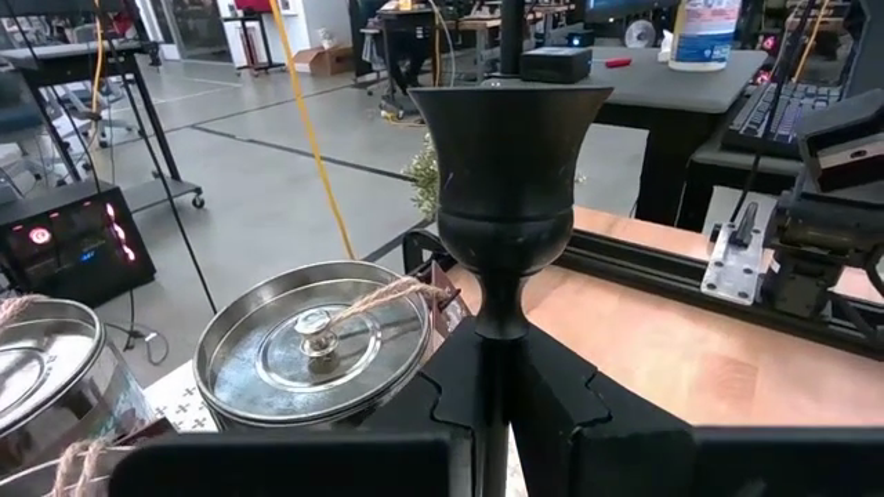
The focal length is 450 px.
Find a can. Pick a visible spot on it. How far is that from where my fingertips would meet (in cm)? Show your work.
Where the fingertips would meet: at (487, 331), depth ≈ 11.0 cm
Can: at (290, 373), depth ≈ 12.8 cm
Forward = object depth - fingertip depth = 12.8 - 11.0 = 1.8 cm
Right of the fingertips ≈ -5.5 cm
Down from the fingertips ≈ 1.6 cm
Distance = √(forward² + right² + down²) = √(1.8² + (-5.5)² + 1.6²) = 6.0 cm
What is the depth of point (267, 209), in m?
2.52
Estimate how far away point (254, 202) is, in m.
2.60
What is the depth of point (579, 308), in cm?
51.9
